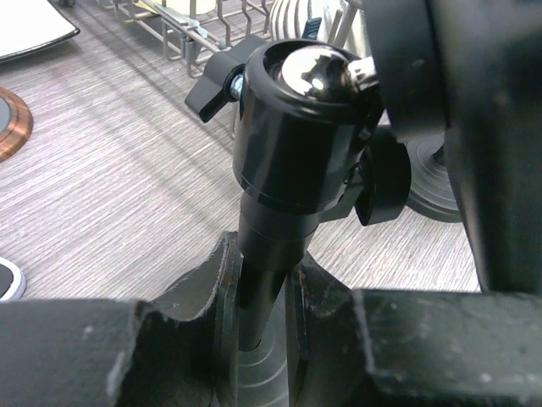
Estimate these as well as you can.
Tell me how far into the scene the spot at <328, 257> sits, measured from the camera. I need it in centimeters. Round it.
25 centimeters
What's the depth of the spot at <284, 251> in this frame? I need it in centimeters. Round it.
10 centimeters
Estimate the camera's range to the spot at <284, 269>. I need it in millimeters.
112 millimeters
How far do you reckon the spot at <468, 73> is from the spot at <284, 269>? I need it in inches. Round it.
3 inches
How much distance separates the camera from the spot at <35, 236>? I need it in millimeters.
212 millimeters
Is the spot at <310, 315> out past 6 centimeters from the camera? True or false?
true
